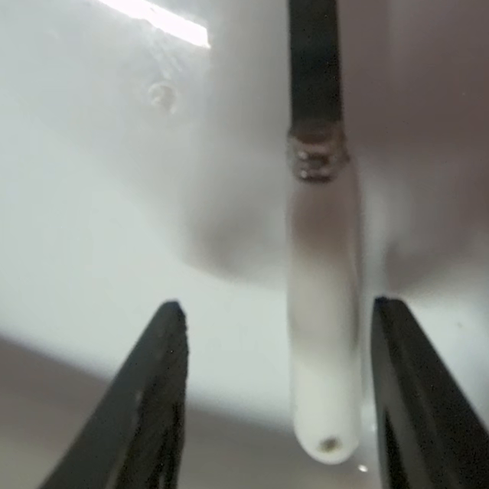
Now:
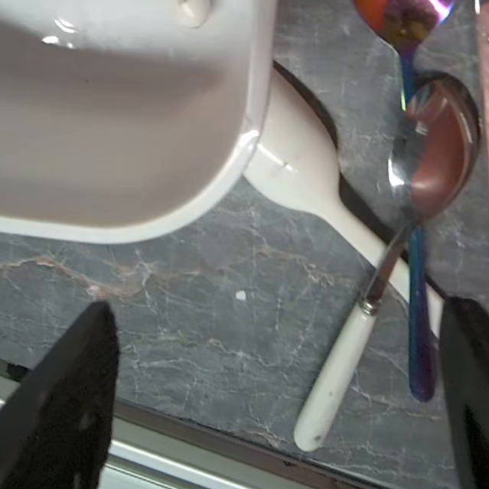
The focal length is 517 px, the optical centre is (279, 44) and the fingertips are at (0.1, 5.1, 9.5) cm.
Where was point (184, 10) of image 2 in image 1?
[327, 456]
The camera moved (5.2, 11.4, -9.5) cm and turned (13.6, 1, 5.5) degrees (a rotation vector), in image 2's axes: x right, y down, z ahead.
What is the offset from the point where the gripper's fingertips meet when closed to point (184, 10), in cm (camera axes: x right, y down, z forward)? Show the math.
Match in image 1: (327, 456)
Lens distortion: small
Without the rotation = (327, 456) rotated by (-13.6, -1, -5.5) degrees = (386, 699)
Shift in y = 699 - 10 = 689 px
Pixels from centre = 699 - 44 = 655 px
Depth = (focal length * move down - pixels from centre * move ahead) / shift = (517 * 11.4 - 655 * (-9.5)) / 689 = (5893.8 - (-6222.5)) / 689 = 12116.3 / 689 = 17.6 cm
Right of the camera = (x - centre x) * depth / focal length = (184 - 279) * 17.6 / 517 = -3.2 cm
Down from the camera = (y - centre y) * depth / focal length = (10 - 44) * 17.6 / 517 = -1.2 cm
From the fingertips = (right, down, depth) - fingertips = (-3.2, -1.2, 17.6) - (0.1, 5.1, 9.5) = (-3.3, -6.3, 8.1) cm
If I closed now, would that point be between the fingertips? no
